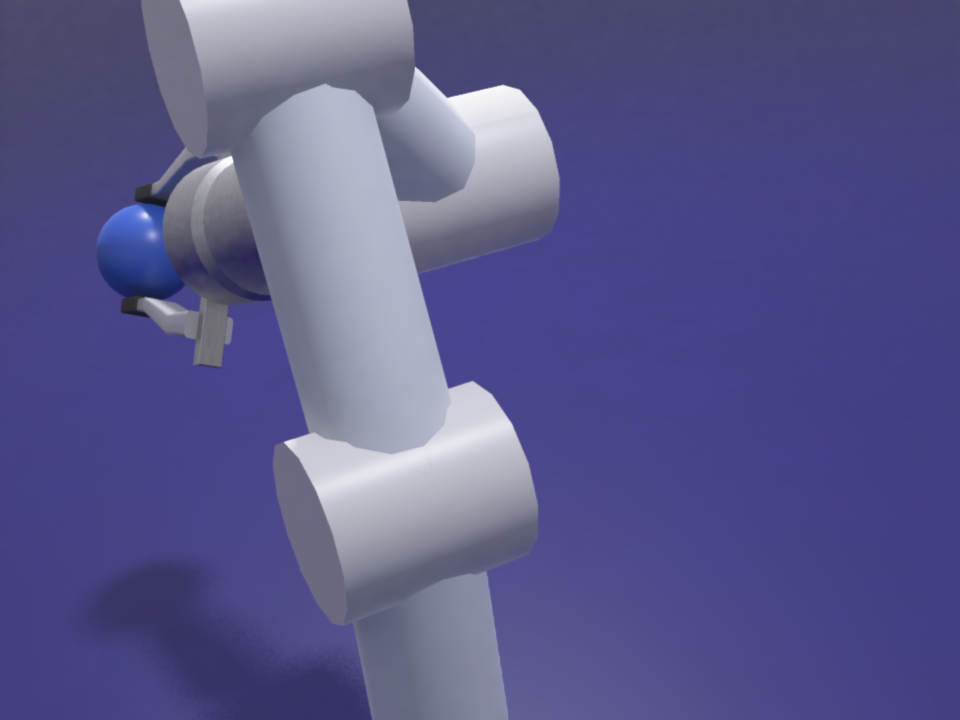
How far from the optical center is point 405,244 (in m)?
0.406

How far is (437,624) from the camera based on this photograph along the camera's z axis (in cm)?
41.4

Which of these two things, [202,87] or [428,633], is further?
[428,633]

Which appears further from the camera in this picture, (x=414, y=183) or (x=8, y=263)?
(x=8, y=263)

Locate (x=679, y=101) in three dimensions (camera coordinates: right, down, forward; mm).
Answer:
(236, -306, 1582)

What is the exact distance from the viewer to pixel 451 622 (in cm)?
41.5

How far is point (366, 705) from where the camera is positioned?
584 millimetres

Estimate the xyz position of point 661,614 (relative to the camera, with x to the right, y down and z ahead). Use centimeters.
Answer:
(8.4, 11.8, 61.8)

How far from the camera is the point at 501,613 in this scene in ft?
2.089

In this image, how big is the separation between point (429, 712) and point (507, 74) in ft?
5.059

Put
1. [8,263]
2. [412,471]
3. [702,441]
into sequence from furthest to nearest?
[8,263] > [702,441] > [412,471]

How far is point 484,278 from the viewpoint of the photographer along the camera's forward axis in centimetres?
108.7

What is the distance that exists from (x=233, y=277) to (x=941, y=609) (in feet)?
1.136

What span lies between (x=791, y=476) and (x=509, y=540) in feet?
1.147

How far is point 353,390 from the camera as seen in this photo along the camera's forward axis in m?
0.394

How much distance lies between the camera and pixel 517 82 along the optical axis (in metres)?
1.816

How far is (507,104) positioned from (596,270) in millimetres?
593

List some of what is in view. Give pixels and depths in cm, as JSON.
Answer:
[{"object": "ball", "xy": [137, 254], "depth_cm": 68.2}]
